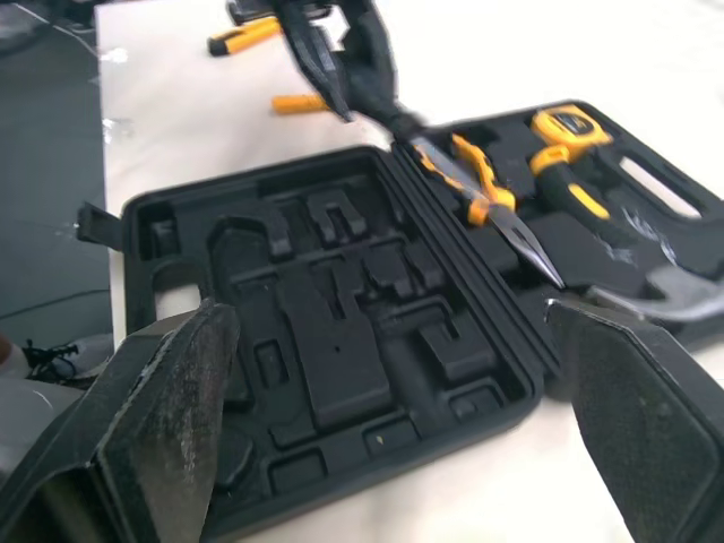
### Which is at a greater distance from the camera, the spot at pixel [190, 387] or the spot at pixel [429, 173]?
Of the two, the spot at pixel [190, 387] and the spot at pixel [429, 173], the farther is the spot at pixel [429, 173].

### Which of these two is further from the camera: the spot at pixel [319, 397], the spot at pixel [644, 226]?
Between the spot at pixel [319, 397] and the spot at pixel [644, 226], the object deeper in the scene is the spot at pixel [644, 226].

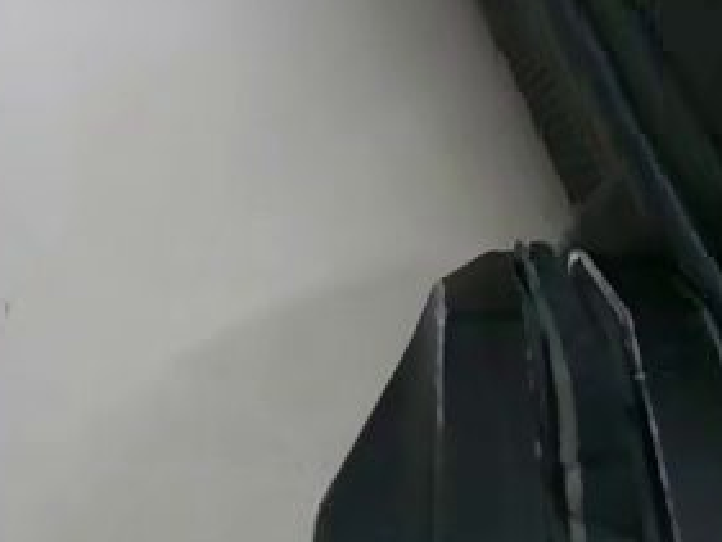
### Which is at a greater distance from the camera, the spot at pixel [458, 384] or the spot at pixel [222, 317]?
Of the two, the spot at pixel [458, 384] and the spot at pixel [222, 317], the farther is the spot at pixel [222, 317].

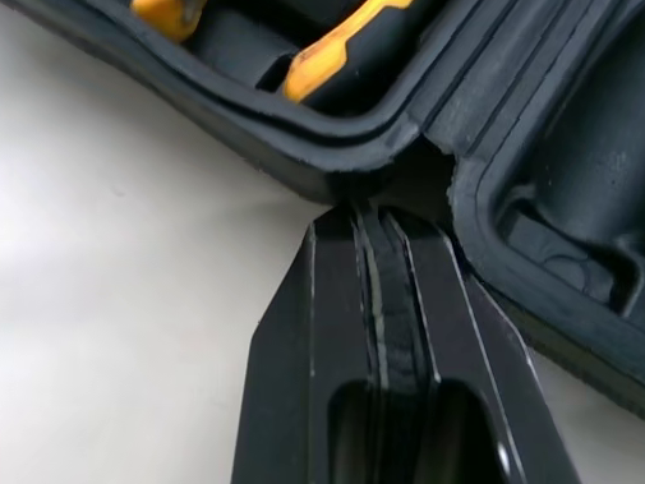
### Which is at a greater distance from the camera, the spot at pixel [240, 10] or the spot at pixel [502, 13]?
Of the two, the spot at pixel [240, 10] and the spot at pixel [502, 13], the farther is the spot at pixel [240, 10].

